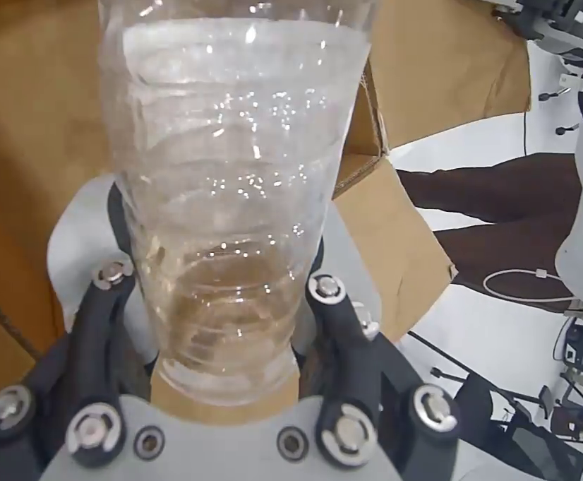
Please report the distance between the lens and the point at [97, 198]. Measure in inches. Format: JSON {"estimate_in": 3.9}
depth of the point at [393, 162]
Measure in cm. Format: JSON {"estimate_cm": 160.9}
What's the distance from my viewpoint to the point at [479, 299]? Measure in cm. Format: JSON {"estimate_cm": 248.9}
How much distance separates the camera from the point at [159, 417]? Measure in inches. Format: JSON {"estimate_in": 2.4}
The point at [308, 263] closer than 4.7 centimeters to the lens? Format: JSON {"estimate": false}
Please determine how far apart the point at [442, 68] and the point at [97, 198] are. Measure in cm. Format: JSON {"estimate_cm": 28.2}
